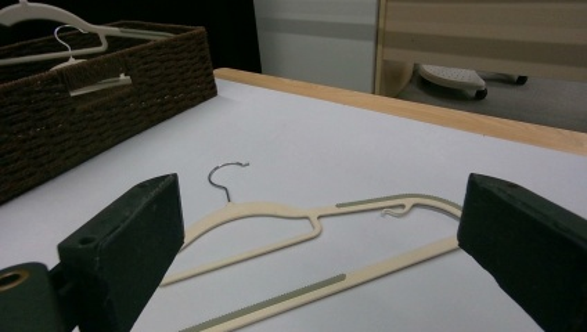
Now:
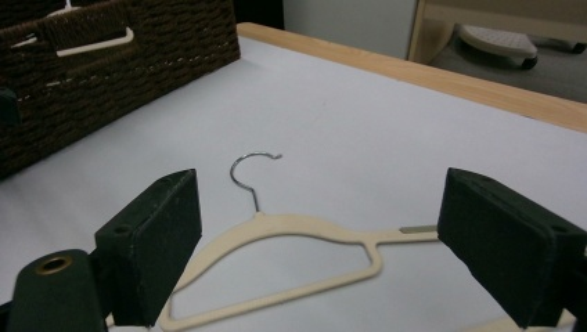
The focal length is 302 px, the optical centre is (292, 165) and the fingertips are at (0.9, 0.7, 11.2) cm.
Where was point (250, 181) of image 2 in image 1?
[224, 182]
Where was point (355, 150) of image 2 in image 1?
[307, 156]
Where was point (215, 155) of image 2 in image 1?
[196, 167]
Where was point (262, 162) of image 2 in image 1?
[233, 169]
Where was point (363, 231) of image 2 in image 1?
[308, 209]
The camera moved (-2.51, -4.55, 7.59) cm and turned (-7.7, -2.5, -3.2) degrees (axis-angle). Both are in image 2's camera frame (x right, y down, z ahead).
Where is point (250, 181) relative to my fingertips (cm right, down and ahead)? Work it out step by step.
In image 1: (224, 182)
Lens distortion: small
Without the rotation = (224, 182) rotated by (7.7, 2.5, 3.2) degrees = (238, 138)
Shift in y = 138 − 181 = -43 px
Pixels from centre = 138 − 165 = -27 px
Depth = (focal length × move down − pixels from centre × move ahead) / shift = (302 × (-4.55) − (-27) × 7.59) / (-43) = (-1374.1 − (-204.93)) / (-43) = -1169.17 / (-43) = 27.2 cm
Right of the camera = (x − centre x) × depth / focal length = (250 − 292) × 27.2 / 302 = -3.8 cm
Down from the camera = (y − centre y) × depth / focal length = (181 − 165) × 27.2 / 302 = 1.4 cm
From the fingertips = (right, down, depth) − fingertips = (-3.8, 1.4, 27.2) − (0.9, 0.7, 11.2) = (-4.7, 0.7, 16.0) cm
Is that point where the fingertips would close? no
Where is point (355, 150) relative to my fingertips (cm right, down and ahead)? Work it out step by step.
In image 1: (307, 156)
Lens distortion: small
Without the rotation = (307, 156) rotated by (7.7, 2.5, 3.2) degrees = (322, 116)
Shift in y = 116 − 150 = -34 px
Pixels from centre = 116 − 165 = -49 px
Depth = (focal length × move down − pixels from centre × move ahead) / shift = (302 × (-4.55) − (-49) × 7.59) / (-34) = (-1374.1 − (-371.91)) / (-34) = -1002.19 / (-34) = 29.5 cm
Right of the camera = (x − centre x) × depth / focal length = (355 − 292) × 29.5 / 302 = 6.2 cm
Down from the camera = (y − centre y) × depth / focal length = (150 − 165) × 29.5 / 302 = -1.5 cm
From the fingertips = (right, down, depth) − fingertips = (6.2, -1.5, 29.5) − (0.9, 0.7, 11.2) = (5.3, -2.2, 18.3) cm
Is that point where the fingertips would close? no
